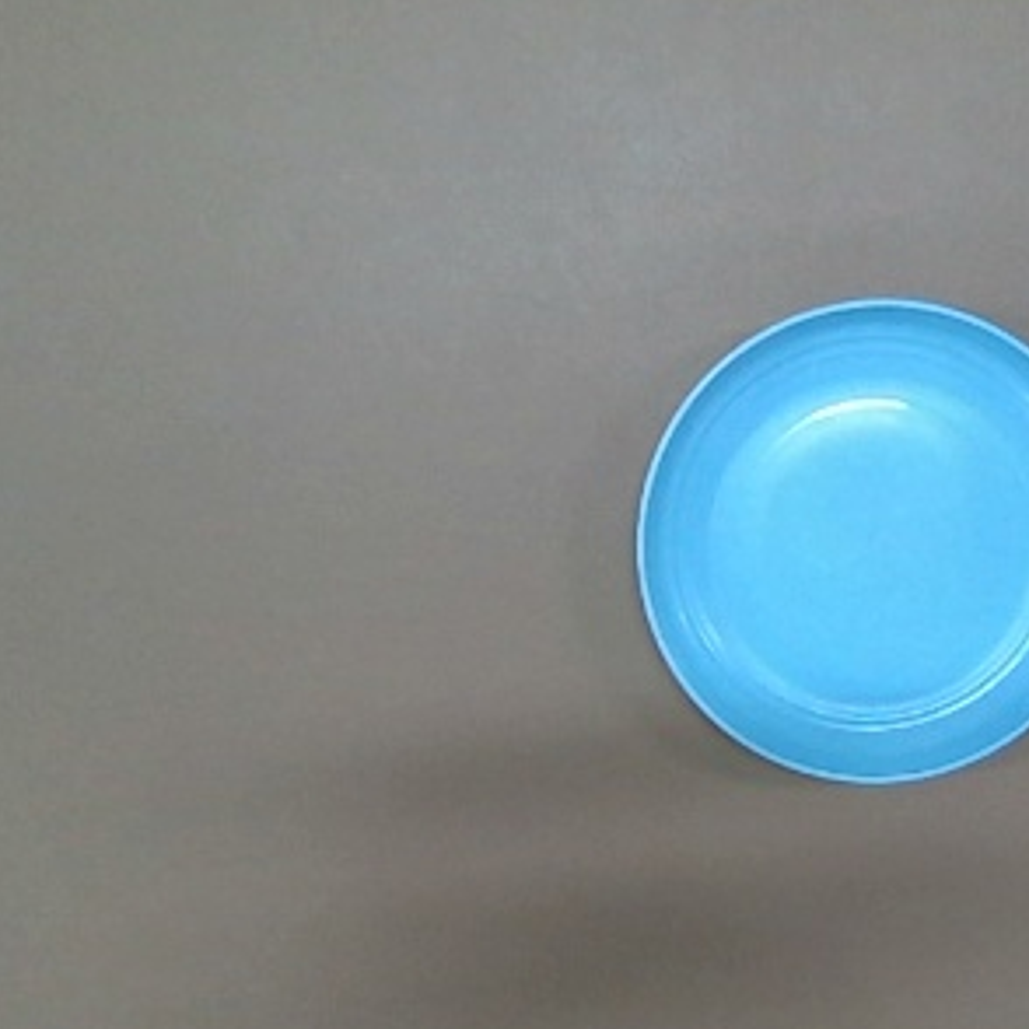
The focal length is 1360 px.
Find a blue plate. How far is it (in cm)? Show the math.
Location: (883, 502)
Edges: (878, 302), (878, 782)
Size in the image = 782 - 302 = 480 px
Actual size ~ 19.6 cm
Distance = focal length * actual size / size in the image = 1360 * 19.6 / 480 = 55.5 cm
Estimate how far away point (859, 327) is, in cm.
54.5
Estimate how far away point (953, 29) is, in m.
0.539
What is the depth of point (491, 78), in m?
0.538
